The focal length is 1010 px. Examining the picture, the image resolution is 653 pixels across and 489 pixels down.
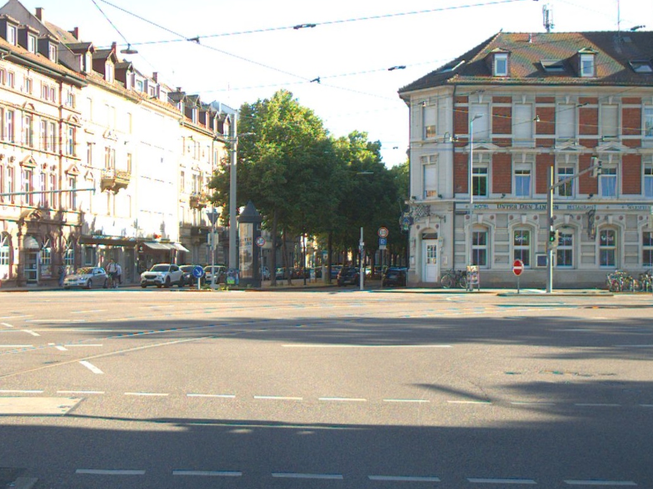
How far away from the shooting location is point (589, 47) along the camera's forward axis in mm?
59930

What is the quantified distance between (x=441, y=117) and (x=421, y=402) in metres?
49.6

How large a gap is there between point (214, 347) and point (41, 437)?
8.20m

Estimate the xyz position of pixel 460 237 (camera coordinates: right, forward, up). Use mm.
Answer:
(7671, 58714, 397)

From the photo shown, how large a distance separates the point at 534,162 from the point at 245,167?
65.2 ft

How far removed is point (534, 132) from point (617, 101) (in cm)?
511

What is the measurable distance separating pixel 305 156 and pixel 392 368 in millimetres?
54914

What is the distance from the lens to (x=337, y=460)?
299 inches

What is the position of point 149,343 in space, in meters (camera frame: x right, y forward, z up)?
(-2.91, 16.43, -1.56)

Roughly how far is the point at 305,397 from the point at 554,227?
165 feet

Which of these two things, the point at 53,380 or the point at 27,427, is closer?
the point at 27,427

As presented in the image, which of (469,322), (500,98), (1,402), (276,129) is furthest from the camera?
(276,129)

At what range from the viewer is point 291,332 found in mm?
19122

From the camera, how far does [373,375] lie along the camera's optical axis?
1286 centimetres

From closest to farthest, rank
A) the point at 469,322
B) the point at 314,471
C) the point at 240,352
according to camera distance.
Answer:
the point at 314,471
the point at 240,352
the point at 469,322

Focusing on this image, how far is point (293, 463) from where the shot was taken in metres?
7.38

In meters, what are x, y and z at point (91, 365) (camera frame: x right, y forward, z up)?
(-3.07, 12.97, -1.52)

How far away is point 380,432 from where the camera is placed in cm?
882

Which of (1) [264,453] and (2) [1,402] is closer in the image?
(1) [264,453]

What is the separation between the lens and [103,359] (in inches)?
546

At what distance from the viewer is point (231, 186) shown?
202ft

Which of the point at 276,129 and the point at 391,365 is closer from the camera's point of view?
the point at 391,365

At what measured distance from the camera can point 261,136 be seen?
67.6 meters
